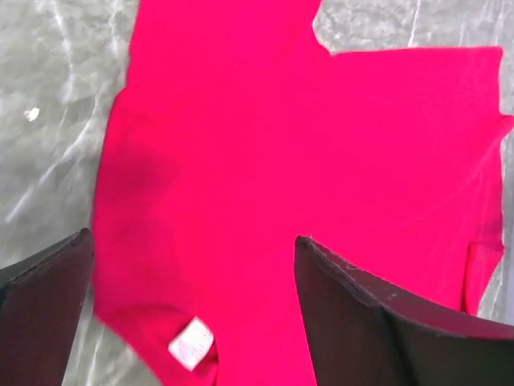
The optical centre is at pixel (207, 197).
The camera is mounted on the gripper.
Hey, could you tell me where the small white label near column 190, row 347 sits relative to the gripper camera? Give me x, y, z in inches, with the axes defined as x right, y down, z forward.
(-0.5, 4.6, 11.7)

